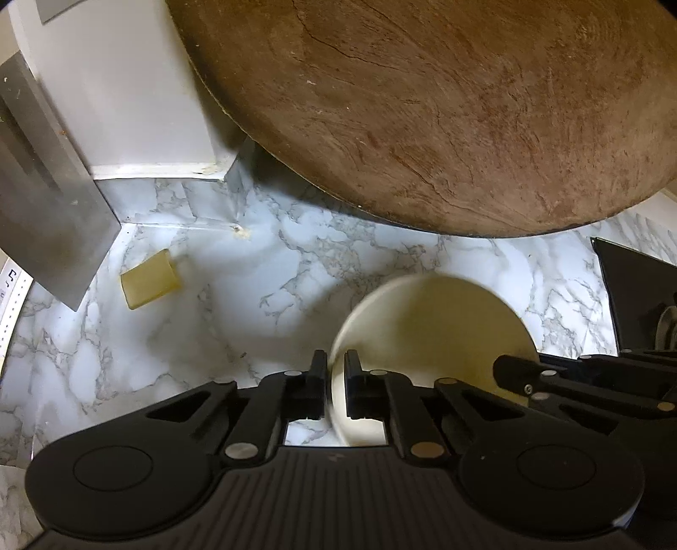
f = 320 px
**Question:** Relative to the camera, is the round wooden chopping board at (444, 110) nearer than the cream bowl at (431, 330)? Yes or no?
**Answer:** yes

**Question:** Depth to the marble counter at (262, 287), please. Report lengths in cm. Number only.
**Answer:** 22.2

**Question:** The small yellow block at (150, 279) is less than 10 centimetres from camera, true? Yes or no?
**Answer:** no

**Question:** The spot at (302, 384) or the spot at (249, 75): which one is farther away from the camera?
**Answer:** spot at (249, 75)

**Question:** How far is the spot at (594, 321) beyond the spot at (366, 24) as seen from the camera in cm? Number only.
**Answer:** 11.1

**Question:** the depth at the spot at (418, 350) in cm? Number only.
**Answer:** 19.4

